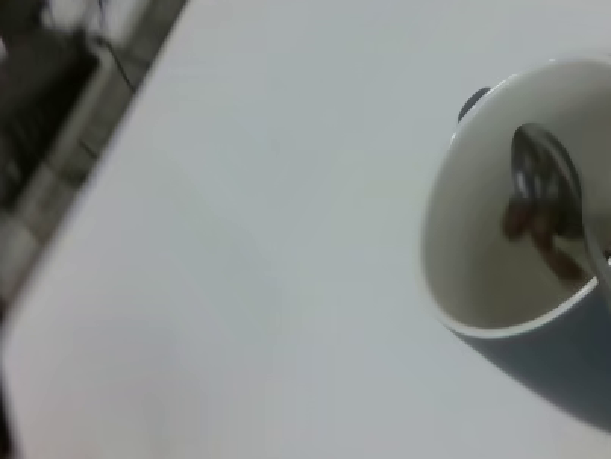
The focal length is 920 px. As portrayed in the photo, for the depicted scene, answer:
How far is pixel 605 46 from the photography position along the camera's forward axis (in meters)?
0.355

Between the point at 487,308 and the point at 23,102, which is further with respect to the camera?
the point at 23,102

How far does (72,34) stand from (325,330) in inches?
41.12

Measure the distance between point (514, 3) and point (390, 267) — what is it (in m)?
0.132

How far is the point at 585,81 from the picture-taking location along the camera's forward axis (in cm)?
23.1

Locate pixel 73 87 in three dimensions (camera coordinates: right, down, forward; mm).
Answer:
(-303, -187, 1234)

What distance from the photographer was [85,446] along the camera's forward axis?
22.98 inches

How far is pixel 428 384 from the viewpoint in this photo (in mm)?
360

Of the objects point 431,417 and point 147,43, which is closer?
point 431,417

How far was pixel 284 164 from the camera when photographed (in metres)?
0.534

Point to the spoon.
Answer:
[592, 253]

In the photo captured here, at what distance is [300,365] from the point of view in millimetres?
436

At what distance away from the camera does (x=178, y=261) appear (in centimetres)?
59.4

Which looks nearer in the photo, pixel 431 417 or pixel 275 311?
pixel 431 417

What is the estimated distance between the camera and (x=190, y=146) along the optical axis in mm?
656

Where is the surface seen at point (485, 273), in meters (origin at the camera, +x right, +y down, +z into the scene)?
(0.049, 0.012, 0.246)

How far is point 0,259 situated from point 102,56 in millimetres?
1615

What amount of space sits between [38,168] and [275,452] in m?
0.876
